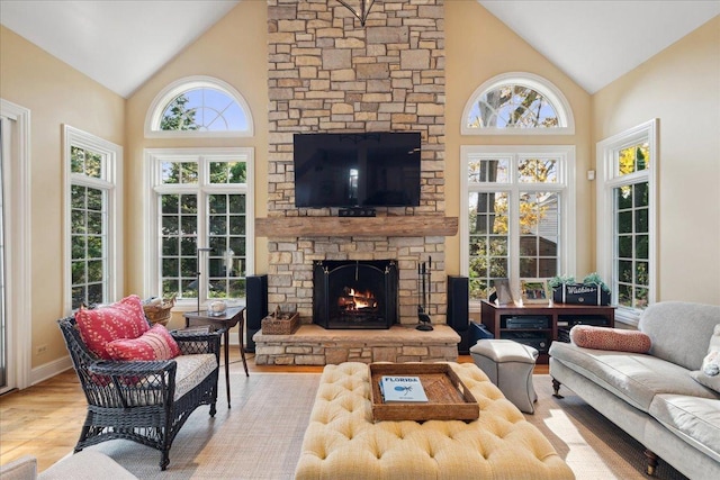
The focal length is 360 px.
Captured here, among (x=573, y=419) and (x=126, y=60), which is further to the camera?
(x=126, y=60)

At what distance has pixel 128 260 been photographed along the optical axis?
188 inches

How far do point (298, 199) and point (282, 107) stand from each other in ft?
3.83

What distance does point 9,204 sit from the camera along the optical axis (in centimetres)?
331

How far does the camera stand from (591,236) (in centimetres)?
469

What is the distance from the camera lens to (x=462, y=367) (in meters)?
2.57

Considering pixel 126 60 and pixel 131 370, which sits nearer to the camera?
pixel 131 370

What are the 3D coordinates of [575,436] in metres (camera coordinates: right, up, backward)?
(1.52, -1.39, -2.51)

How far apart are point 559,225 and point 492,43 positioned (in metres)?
2.59

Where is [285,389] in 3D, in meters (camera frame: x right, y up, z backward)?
(-0.71, -1.41, -3.35)

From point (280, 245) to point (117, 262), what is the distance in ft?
7.19

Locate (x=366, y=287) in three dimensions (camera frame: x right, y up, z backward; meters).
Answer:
(0.08, -0.57, -4.31)

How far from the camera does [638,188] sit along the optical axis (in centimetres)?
407

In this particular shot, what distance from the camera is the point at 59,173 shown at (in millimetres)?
3783

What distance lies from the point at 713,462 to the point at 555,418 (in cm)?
111

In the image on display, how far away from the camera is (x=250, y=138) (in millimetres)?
4766

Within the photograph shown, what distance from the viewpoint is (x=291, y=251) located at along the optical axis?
438 cm

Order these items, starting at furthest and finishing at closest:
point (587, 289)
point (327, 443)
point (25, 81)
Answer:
point (587, 289) → point (25, 81) → point (327, 443)

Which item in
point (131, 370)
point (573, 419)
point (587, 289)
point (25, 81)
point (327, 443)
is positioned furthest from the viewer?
point (587, 289)

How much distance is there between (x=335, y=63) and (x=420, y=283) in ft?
9.48

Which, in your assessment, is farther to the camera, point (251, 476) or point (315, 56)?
point (315, 56)

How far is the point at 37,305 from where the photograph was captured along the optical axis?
353 centimetres

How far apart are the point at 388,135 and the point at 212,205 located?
102 inches
